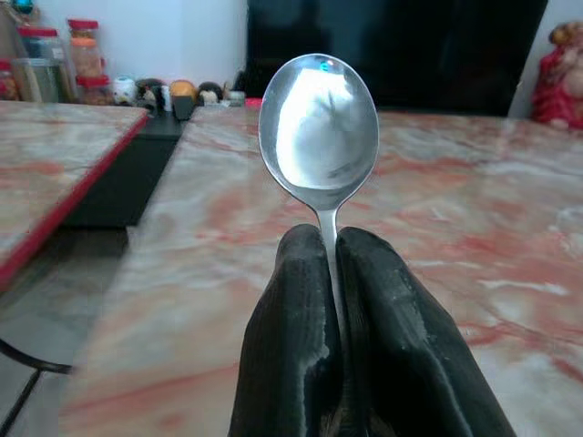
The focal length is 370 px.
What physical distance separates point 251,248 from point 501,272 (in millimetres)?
230

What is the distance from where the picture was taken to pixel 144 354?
23.8 centimetres

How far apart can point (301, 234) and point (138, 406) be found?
0.182m

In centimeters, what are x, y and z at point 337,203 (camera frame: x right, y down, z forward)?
(1.5, -0.3, 11.9)

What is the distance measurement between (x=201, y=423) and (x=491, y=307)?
0.754 feet

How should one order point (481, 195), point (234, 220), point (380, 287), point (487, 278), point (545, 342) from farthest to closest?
point (481, 195) > point (234, 220) > point (487, 278) > point (545, 342) > point (380, 287)

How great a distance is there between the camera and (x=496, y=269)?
1.097ft

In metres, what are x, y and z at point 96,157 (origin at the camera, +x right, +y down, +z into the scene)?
(-0.295, -0.086, 0.551)

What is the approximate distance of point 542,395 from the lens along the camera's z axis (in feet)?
0.729

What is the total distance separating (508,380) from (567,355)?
0.055 m

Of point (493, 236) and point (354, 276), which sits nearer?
point (354, 276)

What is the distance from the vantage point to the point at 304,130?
12.7cm

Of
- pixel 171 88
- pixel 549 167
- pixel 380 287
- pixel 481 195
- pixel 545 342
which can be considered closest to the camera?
pixel 380 287

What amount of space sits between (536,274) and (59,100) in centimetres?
131.9

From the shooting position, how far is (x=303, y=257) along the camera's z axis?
7.5 centimetres

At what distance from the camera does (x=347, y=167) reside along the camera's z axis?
0.411ft

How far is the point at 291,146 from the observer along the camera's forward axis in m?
0.126

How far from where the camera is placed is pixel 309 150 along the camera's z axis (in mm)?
126

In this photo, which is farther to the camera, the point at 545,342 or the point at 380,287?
the point at 545,342

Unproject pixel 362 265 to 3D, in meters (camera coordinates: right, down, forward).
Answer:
(0.014, 0.010, 0.075)

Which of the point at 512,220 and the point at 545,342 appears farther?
the point at 512,220

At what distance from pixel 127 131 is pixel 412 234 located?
21.60 inches

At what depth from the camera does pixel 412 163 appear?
57.0 centimetres
